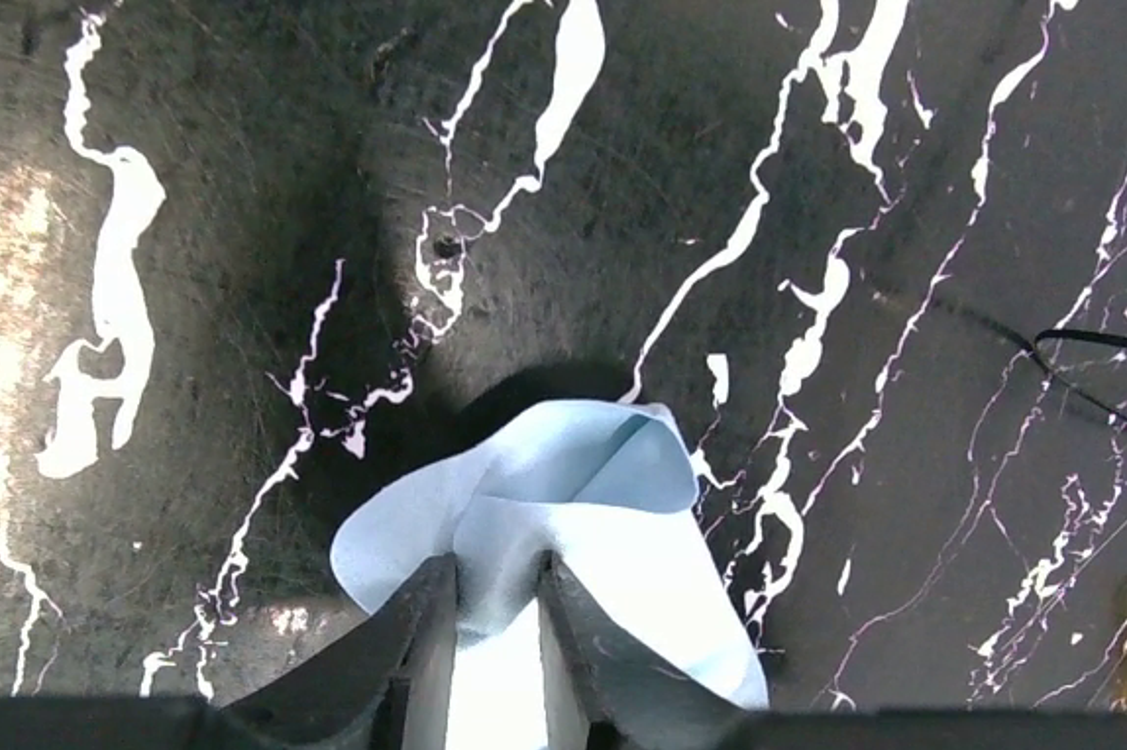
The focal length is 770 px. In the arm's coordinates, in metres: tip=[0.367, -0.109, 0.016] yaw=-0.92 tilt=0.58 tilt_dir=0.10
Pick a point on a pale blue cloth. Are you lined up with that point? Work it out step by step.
Pale blue cloth: at (584, 480)
Where the gripper would land: (495, 577)
Error right in the picture ≈ 0.018 m
Error up in the picture ≈ 0.017 m
Picture right, in the arm's axes = (cos(yaw), sin(yaw)) = (cos(-0.92), sin(-0.92)) = (0.606, -0.796)
Picture up, in the arm's axes = (-sin(yaw), cos(yaw)) = (0.796, 0.606)
Move = error right × picture right + error up × picture up = 0.018 × (0.606, -0.796) + 0.017 × (0.796, 0.606) = (0.024, -0.004) m
New position = tip + move = (0.367, -0.109) + (0.024, -0.004) = (0.391, -0.113) m
Distance to move = √(0.024² + (-0.004)²) = 0.024 m
Lined up (within 0.02 m)? 0.024 ≥ 0.02, so no
